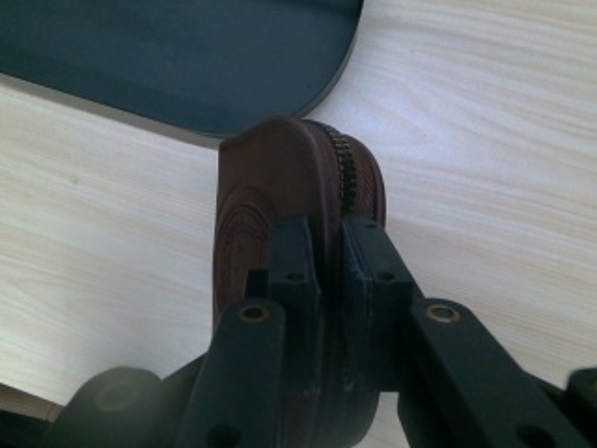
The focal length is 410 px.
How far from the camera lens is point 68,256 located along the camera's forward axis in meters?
0.262

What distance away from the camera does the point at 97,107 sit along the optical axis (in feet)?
0.827

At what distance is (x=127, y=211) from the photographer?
0.257 metres

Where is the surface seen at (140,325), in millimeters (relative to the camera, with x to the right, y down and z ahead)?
(-104, 67, 263)

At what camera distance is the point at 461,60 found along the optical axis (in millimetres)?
238

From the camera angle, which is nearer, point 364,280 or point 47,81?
point 364,280

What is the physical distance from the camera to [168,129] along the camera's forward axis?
251mm

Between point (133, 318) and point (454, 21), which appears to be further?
point (133, 318)

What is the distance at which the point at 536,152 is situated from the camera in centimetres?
24.1

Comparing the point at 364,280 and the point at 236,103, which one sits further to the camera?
the point at 236,103

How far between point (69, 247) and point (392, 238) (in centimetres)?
20.8

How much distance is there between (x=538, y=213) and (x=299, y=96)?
15.9 cm

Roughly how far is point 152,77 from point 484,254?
23.1 cm

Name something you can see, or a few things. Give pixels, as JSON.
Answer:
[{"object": "brown zippered pouch", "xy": [265, 196]}]

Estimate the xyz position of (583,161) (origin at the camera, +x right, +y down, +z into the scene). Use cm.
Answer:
(16.6, -3.7, 24.0)

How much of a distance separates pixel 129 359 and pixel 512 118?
28.3 centimetres

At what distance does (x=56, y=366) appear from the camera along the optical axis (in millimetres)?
268

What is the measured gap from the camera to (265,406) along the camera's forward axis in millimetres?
52
